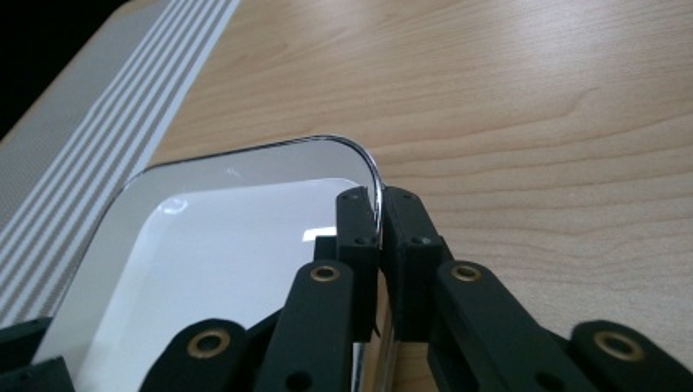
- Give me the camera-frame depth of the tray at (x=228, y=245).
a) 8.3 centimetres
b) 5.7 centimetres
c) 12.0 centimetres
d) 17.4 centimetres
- d)
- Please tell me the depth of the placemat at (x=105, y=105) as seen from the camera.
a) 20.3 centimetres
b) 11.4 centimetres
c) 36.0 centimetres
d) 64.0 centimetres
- c)
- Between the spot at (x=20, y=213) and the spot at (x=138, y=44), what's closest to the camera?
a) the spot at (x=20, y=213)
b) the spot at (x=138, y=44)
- a)
